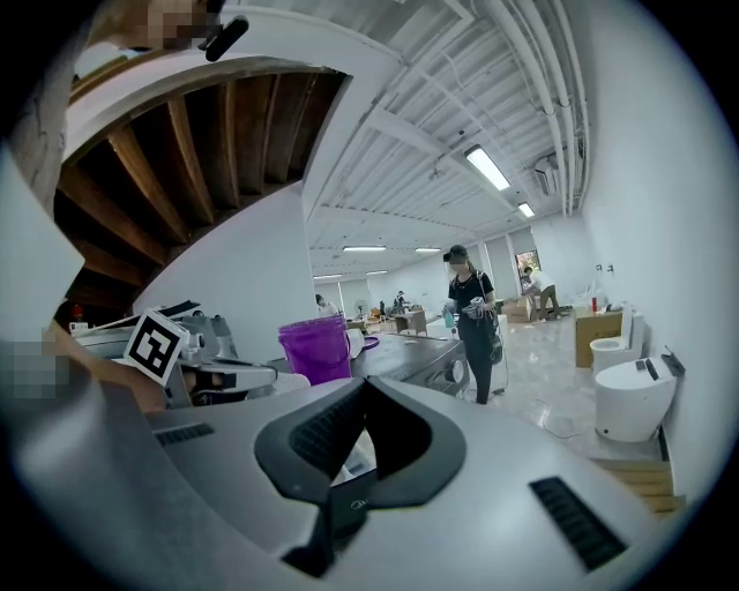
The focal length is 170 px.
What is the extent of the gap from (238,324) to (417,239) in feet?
13.892

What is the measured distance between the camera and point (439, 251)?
15.444 feet

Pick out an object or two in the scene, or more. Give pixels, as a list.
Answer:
- person [471, 319]

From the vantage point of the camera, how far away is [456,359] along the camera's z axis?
0.478 metres

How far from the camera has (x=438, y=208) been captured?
10.529 ft

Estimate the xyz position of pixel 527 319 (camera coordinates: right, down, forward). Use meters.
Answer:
(3.844, 0.667, 3.415)

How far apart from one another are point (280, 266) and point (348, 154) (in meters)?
1.255

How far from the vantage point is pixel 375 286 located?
17.830 feet

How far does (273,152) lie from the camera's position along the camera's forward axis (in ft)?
3.708

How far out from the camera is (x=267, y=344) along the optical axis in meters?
1.473

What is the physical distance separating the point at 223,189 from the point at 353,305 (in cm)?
413.9

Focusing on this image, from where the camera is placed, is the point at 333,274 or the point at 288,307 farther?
the point at 333,274

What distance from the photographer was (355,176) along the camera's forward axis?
1972 mm

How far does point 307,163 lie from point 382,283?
409.3 cm

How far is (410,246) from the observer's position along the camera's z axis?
454.5cm

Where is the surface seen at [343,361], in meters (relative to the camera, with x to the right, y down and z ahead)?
(-0.062, 0.158, 0.374)

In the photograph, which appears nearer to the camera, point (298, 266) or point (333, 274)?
point (298, 266)
